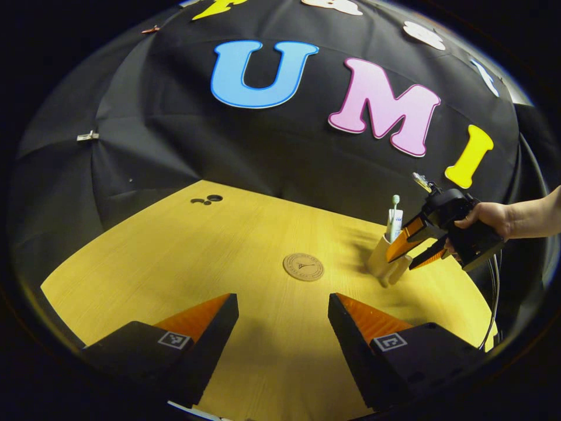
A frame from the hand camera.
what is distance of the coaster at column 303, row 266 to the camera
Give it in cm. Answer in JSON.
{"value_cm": 37.2}
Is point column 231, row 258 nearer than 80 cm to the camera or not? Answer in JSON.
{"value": true}
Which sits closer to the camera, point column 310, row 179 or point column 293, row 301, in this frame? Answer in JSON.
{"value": "point column 293, row 301"}
